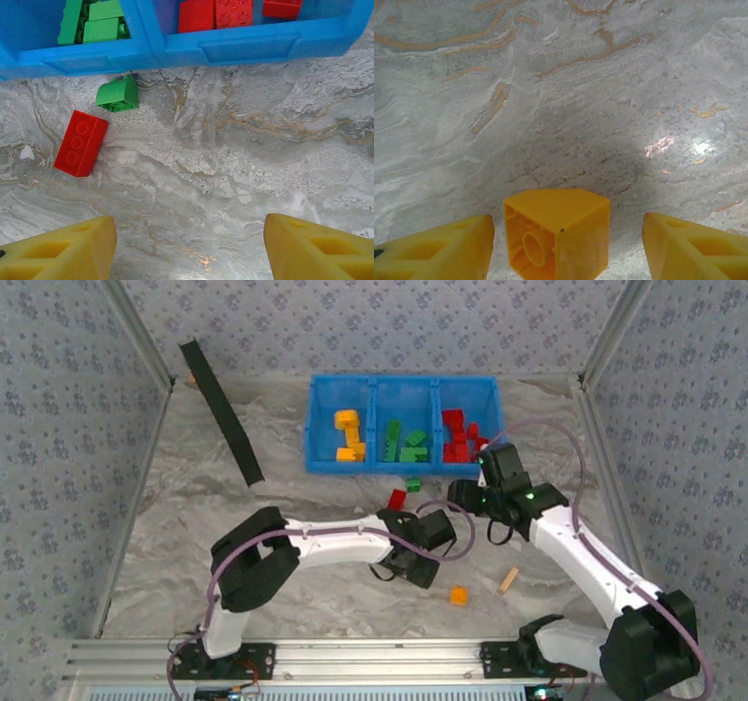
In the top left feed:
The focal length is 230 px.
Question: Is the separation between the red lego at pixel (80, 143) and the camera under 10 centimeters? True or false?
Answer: false

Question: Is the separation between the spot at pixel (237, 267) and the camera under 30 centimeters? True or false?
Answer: true

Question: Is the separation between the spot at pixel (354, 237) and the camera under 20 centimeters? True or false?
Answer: true

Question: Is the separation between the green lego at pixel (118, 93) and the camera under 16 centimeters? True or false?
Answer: false

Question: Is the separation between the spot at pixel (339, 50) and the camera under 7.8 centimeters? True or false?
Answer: false

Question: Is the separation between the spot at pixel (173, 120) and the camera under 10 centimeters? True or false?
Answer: false

